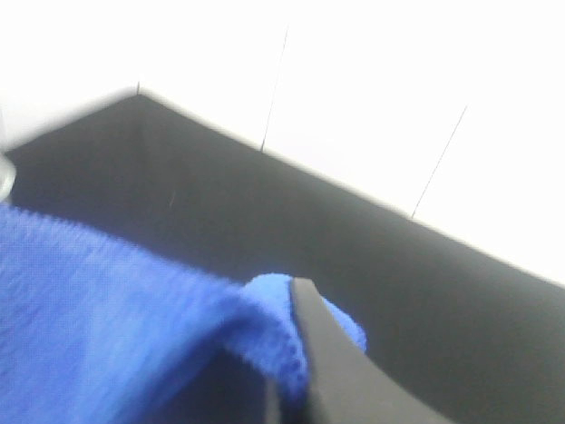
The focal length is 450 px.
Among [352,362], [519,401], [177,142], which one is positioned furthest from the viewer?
[177,142]

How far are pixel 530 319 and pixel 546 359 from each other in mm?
69

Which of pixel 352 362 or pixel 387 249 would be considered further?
pixel 387 249

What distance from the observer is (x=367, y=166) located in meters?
0.84

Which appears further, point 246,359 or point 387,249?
point 387,249

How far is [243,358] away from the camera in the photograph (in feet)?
0.27

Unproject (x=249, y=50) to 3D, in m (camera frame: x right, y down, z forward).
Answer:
(-0.057, -0.285, 0.792)

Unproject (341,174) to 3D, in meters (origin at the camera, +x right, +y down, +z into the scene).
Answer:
(0.114, -0.072, 0.874)

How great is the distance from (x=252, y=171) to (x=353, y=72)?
250 millimetres

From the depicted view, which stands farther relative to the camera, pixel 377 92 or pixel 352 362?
pixel 377 92

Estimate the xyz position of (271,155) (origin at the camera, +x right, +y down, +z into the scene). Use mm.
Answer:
(-21, -111, 888)

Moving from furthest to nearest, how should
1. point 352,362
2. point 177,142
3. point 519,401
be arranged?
point 177,142 → point 519,401 → point 352,362

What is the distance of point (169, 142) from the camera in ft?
2.76

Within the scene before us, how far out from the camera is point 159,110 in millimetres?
917

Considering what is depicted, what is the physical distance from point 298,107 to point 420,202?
0.28 meters

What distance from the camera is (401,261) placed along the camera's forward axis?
0.74 meters

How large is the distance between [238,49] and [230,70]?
0.144 ft

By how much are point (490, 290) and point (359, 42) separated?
447mm

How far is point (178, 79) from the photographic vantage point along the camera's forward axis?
876 millimetres

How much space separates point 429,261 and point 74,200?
0.57 metres

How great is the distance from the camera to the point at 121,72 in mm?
930

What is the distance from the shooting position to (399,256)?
75.4 cm

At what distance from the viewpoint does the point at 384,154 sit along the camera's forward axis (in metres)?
0.81
